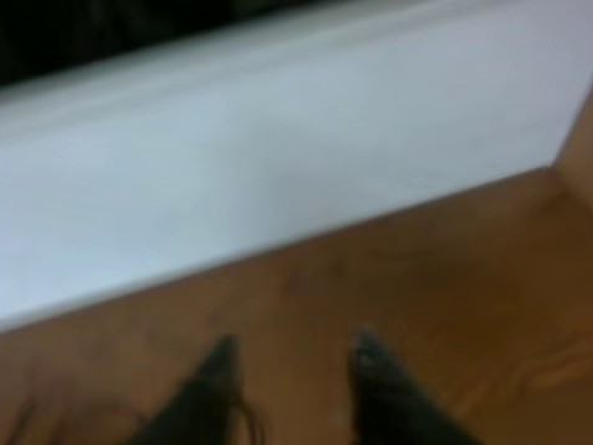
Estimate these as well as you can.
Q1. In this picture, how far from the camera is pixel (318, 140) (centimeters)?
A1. 57.6

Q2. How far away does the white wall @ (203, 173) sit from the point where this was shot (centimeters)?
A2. 56.6

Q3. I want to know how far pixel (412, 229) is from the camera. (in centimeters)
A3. 73.4

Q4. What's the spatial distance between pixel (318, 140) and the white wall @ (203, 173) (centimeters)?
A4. 17.1

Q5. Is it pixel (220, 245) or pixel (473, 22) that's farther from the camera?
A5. pixel (220, 245)

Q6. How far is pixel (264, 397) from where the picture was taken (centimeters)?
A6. 58.7

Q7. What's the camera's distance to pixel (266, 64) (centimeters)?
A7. 47.2

